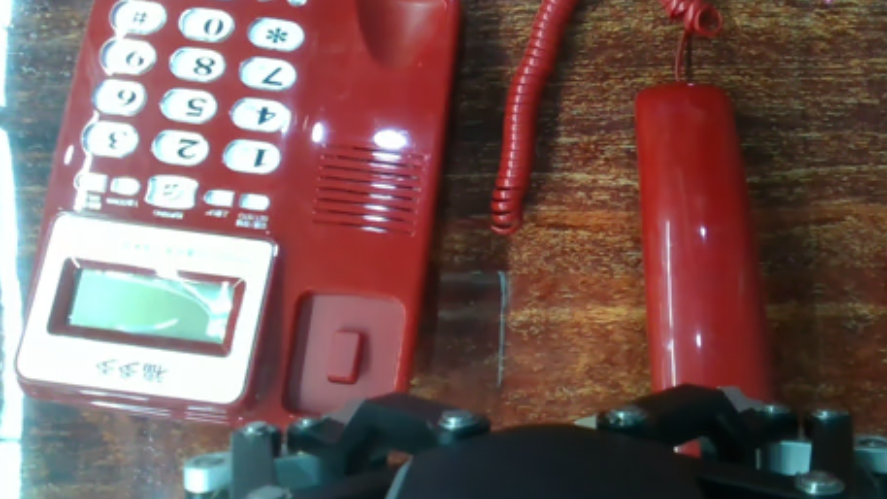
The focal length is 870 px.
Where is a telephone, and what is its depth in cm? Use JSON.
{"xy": [235, 230], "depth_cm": 36.9}
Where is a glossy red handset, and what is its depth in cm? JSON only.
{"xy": [701, 272], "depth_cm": 35.9}
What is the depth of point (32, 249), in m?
0.417
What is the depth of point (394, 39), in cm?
39.2
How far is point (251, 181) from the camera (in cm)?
37.3
